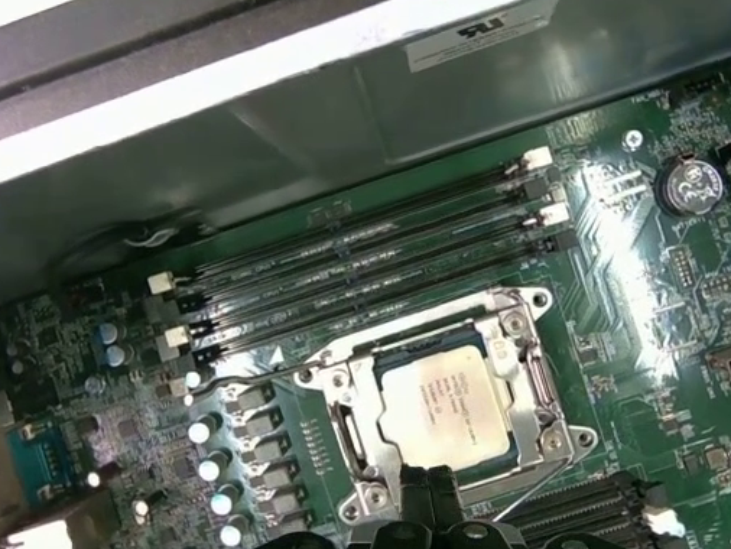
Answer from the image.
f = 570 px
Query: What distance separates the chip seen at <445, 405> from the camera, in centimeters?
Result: About 21.0 cm.
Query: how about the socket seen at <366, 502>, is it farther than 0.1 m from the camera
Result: Yes.
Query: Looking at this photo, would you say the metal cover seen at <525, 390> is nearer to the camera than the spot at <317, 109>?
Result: No.
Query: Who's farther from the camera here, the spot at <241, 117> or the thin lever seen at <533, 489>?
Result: The thin lever seen at <533, 489> is further away.
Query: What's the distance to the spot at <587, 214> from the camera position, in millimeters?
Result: The camera is 212 mm from the spot at <587, 214>.
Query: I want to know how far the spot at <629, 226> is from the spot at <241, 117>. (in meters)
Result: About 0.154 m.
